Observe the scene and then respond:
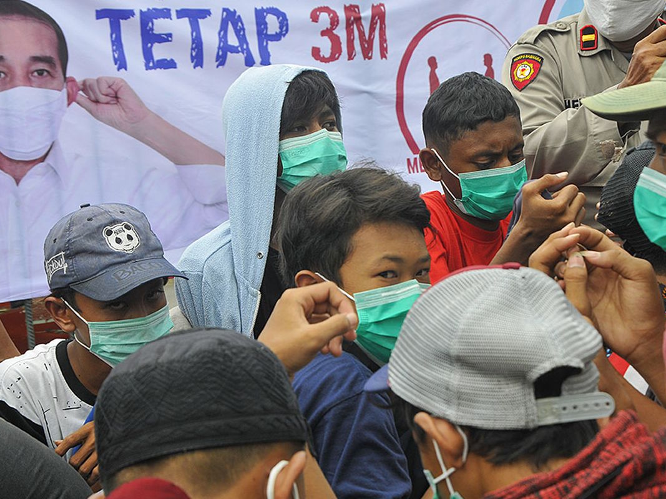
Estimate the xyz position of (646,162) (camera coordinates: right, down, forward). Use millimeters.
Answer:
(1030, -286, 2776)

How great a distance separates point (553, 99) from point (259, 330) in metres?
1.89

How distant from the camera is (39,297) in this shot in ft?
14.5

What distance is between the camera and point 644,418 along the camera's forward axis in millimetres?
2177

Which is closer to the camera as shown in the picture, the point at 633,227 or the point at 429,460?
the point at 429,460

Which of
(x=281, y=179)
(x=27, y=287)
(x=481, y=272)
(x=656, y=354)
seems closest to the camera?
(x=481, y=272)

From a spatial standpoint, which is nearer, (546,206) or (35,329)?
(546,206)

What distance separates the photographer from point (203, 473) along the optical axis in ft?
4.72

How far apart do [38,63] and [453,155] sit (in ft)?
7.55

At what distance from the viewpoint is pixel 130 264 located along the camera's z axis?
3.06 metres

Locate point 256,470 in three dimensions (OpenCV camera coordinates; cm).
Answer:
(-13, 39, 148)

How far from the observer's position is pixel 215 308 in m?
3.35

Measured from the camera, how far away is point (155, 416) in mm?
1448

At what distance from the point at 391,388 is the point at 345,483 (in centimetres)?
56

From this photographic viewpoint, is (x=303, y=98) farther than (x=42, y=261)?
No

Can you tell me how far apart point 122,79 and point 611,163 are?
2.62 m

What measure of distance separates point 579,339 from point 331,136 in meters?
2.22

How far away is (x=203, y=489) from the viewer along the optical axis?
1.44 metres

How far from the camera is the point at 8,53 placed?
4329mm

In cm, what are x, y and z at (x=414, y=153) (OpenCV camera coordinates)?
(51, -61, 531)

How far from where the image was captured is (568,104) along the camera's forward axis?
13.6ft

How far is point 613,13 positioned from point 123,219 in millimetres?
2497

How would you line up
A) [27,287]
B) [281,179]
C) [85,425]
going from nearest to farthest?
[85,425] → [281,179] → [27,287]
